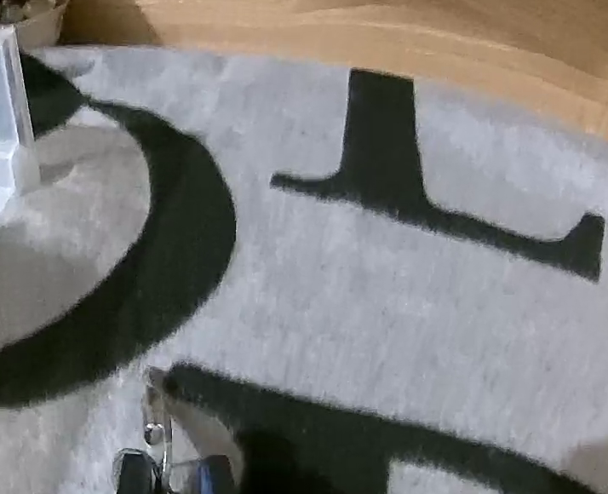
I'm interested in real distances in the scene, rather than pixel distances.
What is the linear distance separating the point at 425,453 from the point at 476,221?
126 mm

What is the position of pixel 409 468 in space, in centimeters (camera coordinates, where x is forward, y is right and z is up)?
(14.3, 3.3, -6.2)

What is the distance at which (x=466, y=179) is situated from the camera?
10.44 inches

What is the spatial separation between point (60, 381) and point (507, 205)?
22.0cm

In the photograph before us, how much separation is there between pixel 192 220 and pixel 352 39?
0.237 meters

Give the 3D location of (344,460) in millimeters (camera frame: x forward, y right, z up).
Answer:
(142, 13, -60)

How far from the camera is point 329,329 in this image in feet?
0.589

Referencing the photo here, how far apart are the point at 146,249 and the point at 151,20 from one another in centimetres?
26.1

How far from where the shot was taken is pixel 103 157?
9.44 inches

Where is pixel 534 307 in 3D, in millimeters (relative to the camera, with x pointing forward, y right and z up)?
(205, 98, -20)

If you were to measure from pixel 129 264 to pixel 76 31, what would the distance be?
289 mm

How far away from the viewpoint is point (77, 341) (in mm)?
159

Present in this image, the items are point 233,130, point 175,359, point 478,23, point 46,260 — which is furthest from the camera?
point 478,23

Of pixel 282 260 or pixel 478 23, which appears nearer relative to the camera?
pixel 282 260

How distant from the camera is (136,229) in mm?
204

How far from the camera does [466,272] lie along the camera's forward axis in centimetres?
21.3

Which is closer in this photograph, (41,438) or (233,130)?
(41,438)

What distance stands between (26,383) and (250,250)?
0.318 ft

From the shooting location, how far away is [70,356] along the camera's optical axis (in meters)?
0.154

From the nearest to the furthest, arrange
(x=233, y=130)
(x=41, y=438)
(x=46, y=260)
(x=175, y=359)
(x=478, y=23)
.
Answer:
(x=41, y=438) < (x=175, y=359) < (x=46, y=260) < (x=233, y=130) < (x=478, y=23)

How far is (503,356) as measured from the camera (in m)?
0.182

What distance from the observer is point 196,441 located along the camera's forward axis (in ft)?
0.458

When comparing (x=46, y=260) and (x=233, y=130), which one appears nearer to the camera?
(x=46, y=260)
